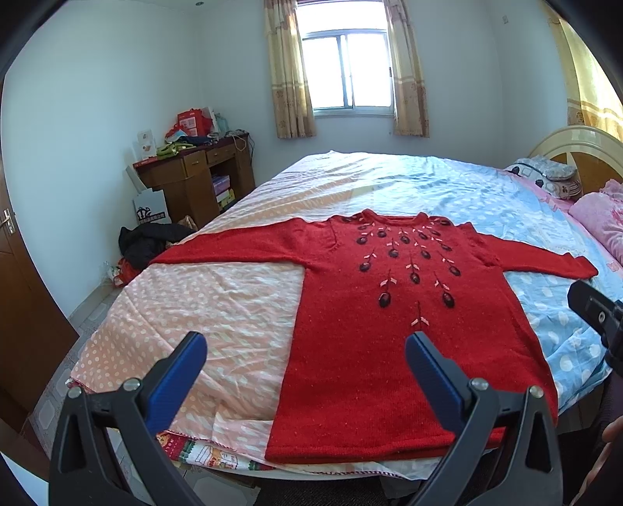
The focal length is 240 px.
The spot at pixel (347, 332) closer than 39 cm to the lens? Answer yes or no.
yes
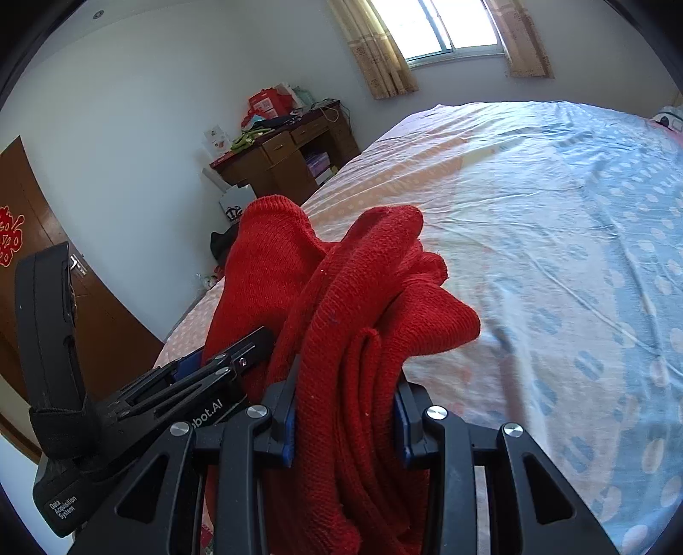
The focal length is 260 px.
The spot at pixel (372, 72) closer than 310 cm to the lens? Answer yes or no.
yes
